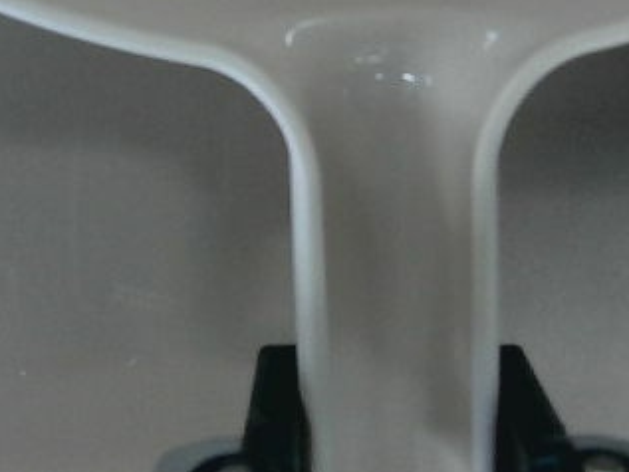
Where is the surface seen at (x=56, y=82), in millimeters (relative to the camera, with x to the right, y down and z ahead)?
(-57, -34, 206)

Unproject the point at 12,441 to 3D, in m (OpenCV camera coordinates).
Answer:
(-0.078, 0.053, 0.245)

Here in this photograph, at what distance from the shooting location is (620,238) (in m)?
0.23

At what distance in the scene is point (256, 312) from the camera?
23.2cm

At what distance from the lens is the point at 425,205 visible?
0.507ft

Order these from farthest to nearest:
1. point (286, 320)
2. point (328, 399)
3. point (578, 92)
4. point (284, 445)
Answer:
point (286, 320)
point (578, 92)
point (328, 399)
point (284, 445)

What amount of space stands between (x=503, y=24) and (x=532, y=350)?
0.11m

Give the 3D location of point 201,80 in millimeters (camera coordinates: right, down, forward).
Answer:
(-25, -35, 207)

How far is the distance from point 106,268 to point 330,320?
0.293 ft

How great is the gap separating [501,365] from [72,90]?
0.12 m

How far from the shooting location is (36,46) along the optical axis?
203mm

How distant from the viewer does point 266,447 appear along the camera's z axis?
0.12 m

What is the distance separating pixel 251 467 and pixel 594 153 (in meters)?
0.14

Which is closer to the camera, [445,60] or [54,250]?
[445,60]

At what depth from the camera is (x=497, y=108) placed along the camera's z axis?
14.5 centimetres

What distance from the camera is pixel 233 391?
0.24m

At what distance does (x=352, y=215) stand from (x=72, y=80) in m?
0.09

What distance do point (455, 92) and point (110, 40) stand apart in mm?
56

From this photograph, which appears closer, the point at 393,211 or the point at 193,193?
the point at 393,211

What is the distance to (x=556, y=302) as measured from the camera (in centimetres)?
23.3

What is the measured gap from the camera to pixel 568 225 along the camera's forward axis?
0.736ft

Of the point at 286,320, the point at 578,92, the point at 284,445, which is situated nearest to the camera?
the point at 284,445

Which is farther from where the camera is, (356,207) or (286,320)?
(286,320)
